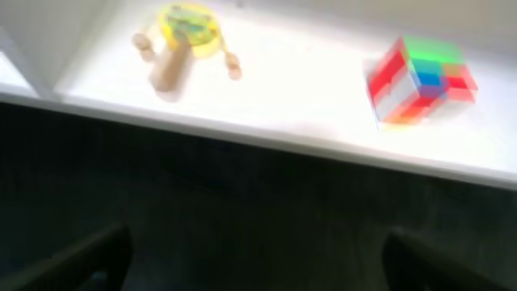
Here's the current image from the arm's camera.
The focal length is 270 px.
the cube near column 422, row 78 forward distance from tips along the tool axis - 4.9 in
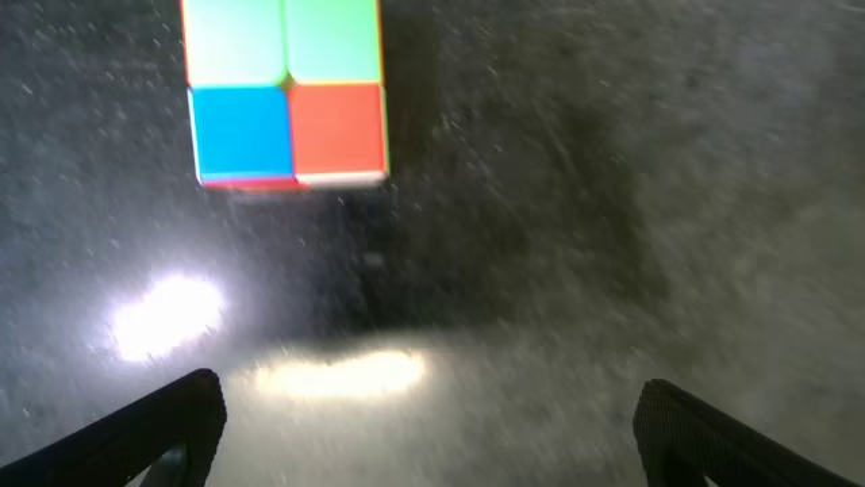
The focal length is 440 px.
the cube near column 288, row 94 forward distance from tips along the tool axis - 1.9 in
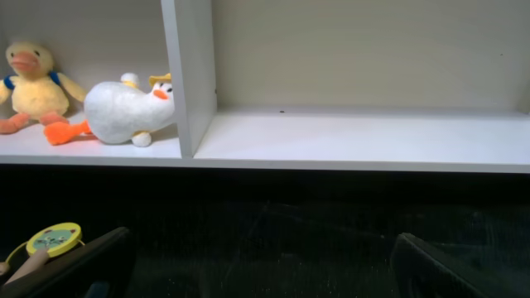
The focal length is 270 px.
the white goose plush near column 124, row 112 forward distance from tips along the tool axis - 8.9 in
